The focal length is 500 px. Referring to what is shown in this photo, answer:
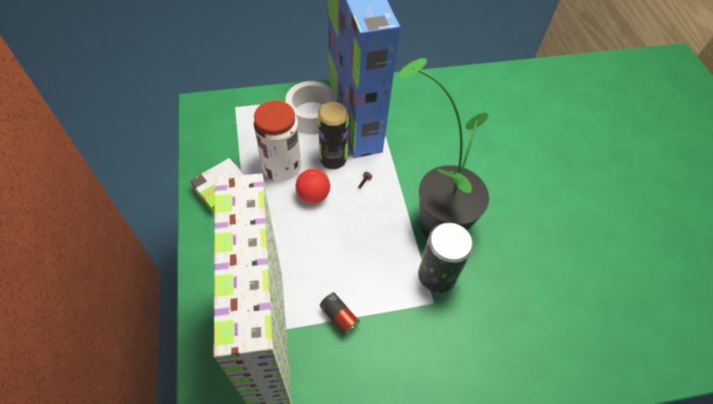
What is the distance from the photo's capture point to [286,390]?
62.9 centimetres

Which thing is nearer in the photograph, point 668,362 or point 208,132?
point 668,362

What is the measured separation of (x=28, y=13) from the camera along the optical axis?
2359 millimetres

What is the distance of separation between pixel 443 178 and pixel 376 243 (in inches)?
6.38

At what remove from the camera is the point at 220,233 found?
0.548 m

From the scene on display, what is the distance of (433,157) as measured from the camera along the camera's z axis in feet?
3.216

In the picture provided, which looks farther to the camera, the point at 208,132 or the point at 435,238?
the point at 208,132

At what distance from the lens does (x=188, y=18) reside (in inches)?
94.05

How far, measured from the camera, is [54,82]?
2128 millimetres

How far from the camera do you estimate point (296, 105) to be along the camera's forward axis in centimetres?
102.6

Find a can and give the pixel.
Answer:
[445, 257]

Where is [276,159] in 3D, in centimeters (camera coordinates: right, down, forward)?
(-13.9, -7.4, 87.2)

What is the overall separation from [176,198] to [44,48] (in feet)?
3.502

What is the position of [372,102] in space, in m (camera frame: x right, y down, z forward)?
(0.028, -0.169, 0.850)

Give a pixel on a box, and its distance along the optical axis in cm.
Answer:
(249, 293), 51.2 cm

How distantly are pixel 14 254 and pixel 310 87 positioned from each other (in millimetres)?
596

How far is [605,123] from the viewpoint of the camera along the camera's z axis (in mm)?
1048

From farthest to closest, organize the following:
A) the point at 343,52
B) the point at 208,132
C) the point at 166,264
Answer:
1. the point at 166,264
2. the point at 208,132
3. the point at 343,52

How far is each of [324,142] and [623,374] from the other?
0.603m
